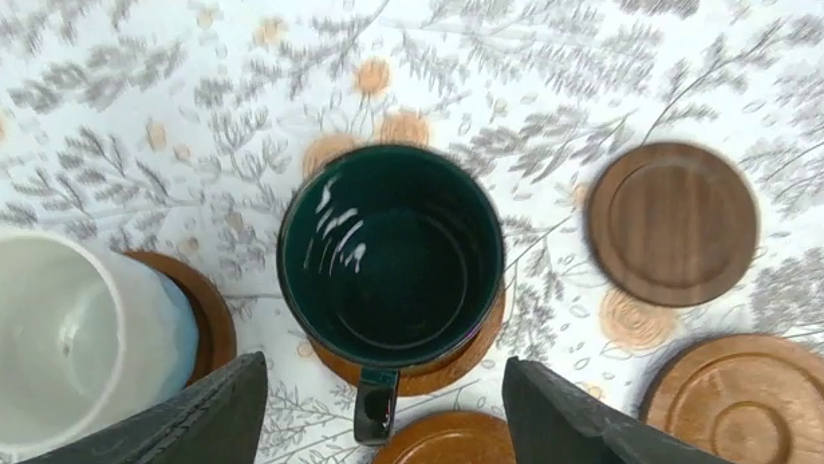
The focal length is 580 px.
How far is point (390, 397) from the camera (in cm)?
23.7
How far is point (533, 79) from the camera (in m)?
0.322
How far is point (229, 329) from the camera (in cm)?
31.2
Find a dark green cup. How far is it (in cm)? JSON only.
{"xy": [391, 242], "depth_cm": 29.1}
